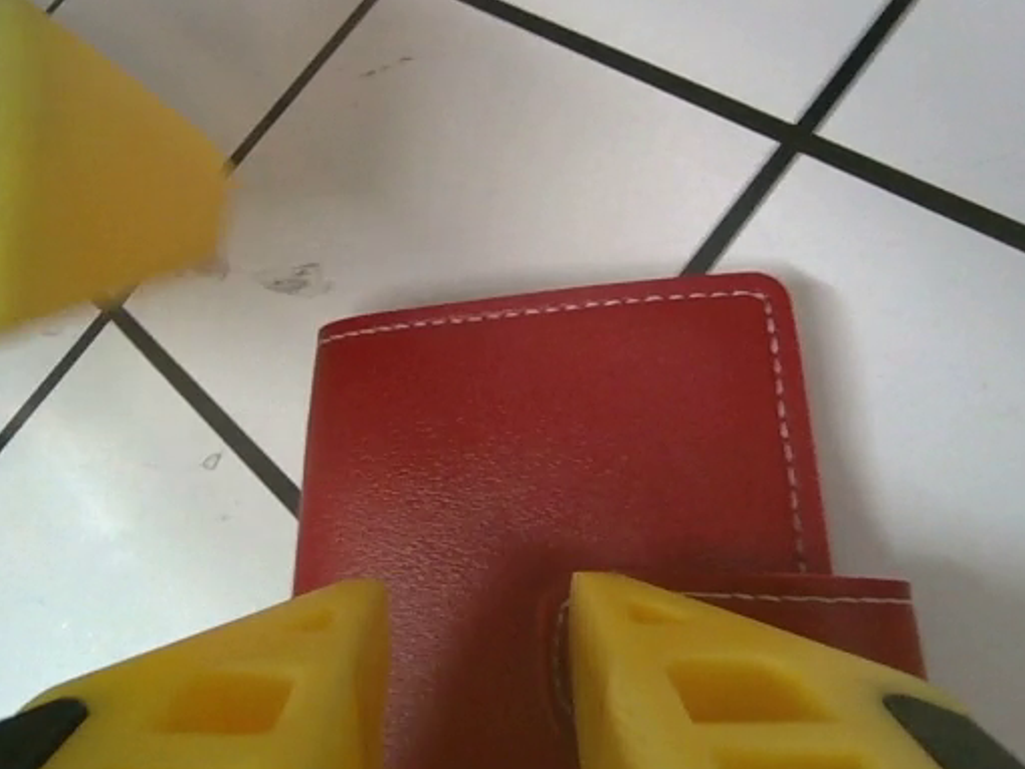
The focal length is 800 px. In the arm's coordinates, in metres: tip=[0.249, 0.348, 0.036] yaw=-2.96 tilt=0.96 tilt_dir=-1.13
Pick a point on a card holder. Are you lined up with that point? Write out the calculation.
Card holder: pixel (565, 438)
Going straight down, the gripper lands at: (512, 627)
Gap right in the picture ~ 0.008 m
Gap up in the picture ~ 0.024 m
Picture right, in the arm's axes = (cos(yaw), sin(yaw)) = (cos(-2.96), sin(-2.96)) = (-0.984, -0.181)
Picture up, in the arm's axes = (-sin(yaw), cos(yaw)) = (0.181, -0.984)
Move = gap right * picture right + gap up * picture up = 0.008 * (-0.984, -0.181) + 0.024 * (0.181, -0.984) = (-0.004, -0.025) m
New position = tip + move = (0.249, 0.348) + (-0.004, -0.025) = (0.245, 0.323) m
Distance to move = sqrt((-0.004)**2 + (-0.025)**2) = 0.025 m
Lined up (within 0.02 m)? 0.025 >= 0.02, so no
